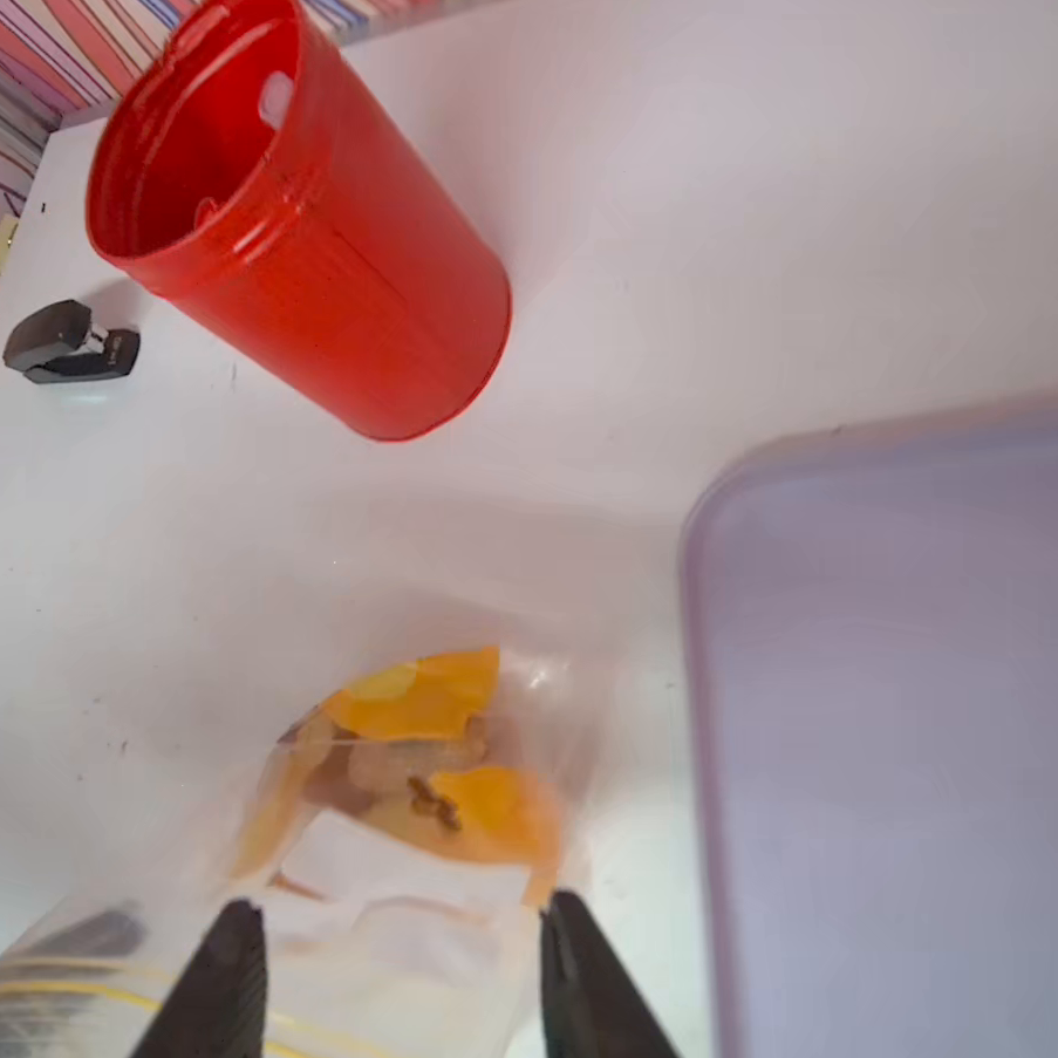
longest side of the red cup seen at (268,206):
17.5 centimeters
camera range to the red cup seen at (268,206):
25.2 centimeters
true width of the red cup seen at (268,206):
9.4 centimeters
